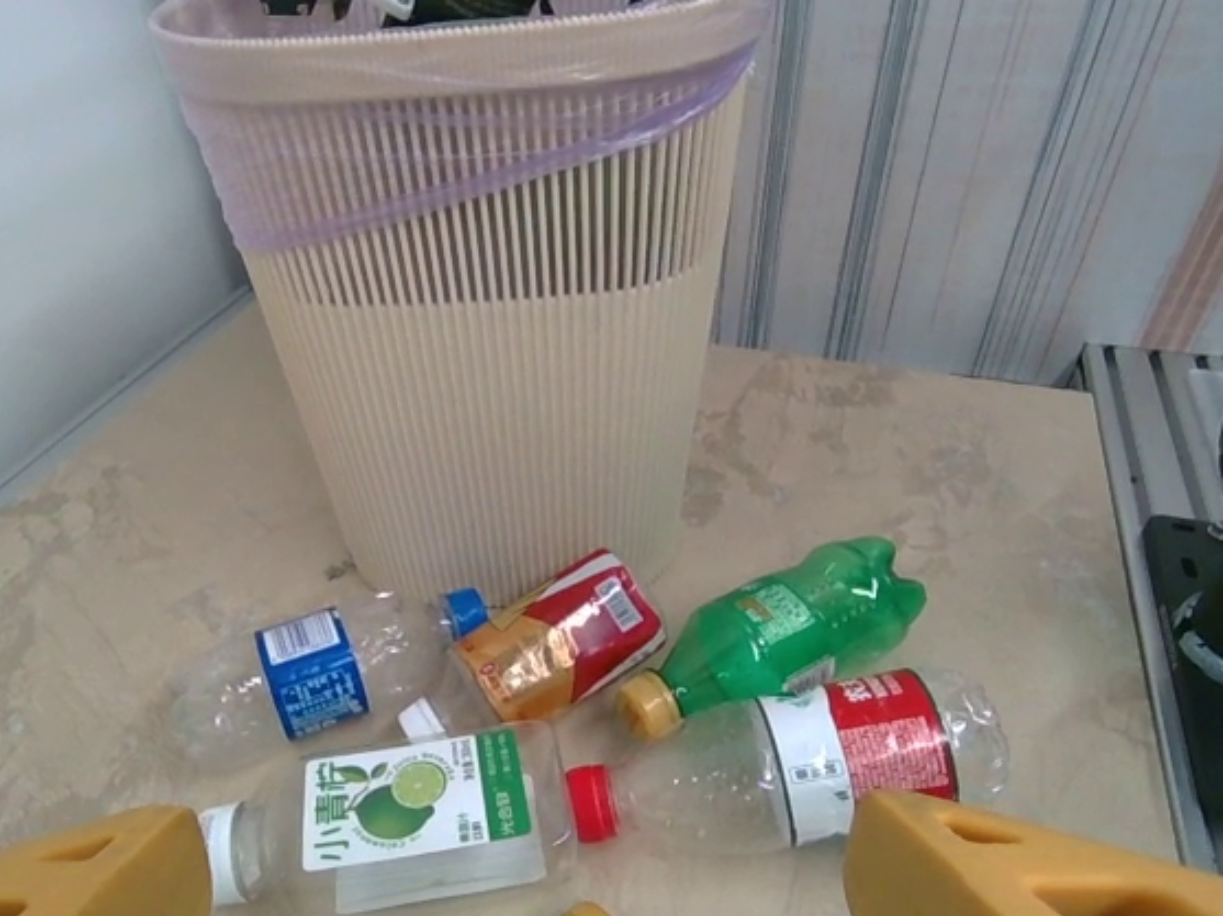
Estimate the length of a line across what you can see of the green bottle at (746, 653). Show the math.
Real size ≈ 15.3 cm
Opposite edges: (623, 715), (898, 577)
Size in pixels = √((898 - 623)² + (715 - 577)²) = 308 px
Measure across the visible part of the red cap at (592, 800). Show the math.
Real size ≈ 3.0 cm
Opposite edges: (586, 768), (600, 841)
Size in pixels = √((600 - 586)² + (841 - 768)²) = 74 px
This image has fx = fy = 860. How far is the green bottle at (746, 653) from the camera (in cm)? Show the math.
Distance = focal length · real size / size in pixels = 860 · 15.3 / 308 = 42.7 cm
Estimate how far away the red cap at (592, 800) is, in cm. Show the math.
Distance = focal length · real size / size in pixels = 860 · 3.0 / 74 = 34.9 cm
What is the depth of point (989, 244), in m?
0.637
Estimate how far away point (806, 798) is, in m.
0.335
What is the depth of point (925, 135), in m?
0.607
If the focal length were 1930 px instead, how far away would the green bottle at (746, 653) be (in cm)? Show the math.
Distance = focal length · real size / size in pixels = 1930 · 15.3 / 308 = 95.9 cm
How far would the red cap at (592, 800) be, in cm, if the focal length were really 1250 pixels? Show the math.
Distance = focal length · real size / size in pixels = 1250 · 3.0 / 74 = 50.7 cm
